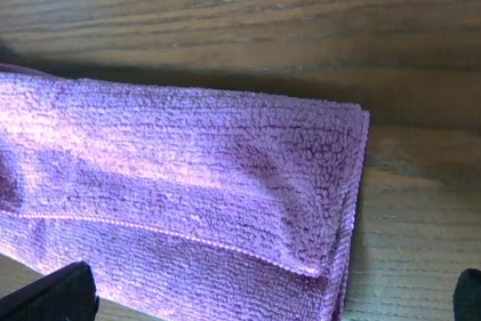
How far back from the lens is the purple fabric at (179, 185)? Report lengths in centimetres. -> About 17.0 centimeters.
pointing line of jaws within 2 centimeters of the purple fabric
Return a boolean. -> False
